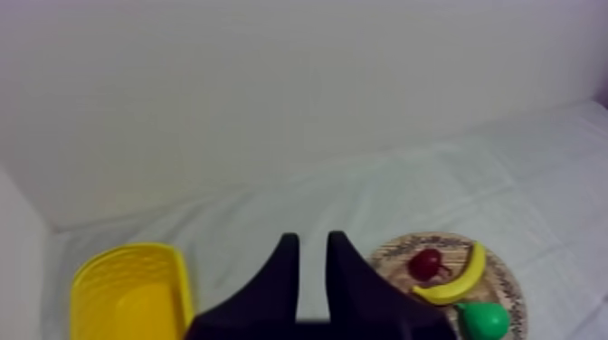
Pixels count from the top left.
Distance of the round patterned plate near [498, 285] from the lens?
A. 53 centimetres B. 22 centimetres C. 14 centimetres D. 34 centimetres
A
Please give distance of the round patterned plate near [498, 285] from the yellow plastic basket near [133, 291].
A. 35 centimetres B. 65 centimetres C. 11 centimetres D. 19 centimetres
B
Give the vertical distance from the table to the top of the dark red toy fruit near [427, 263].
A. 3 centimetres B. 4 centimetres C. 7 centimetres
B
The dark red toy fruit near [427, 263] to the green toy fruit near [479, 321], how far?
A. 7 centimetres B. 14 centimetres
B
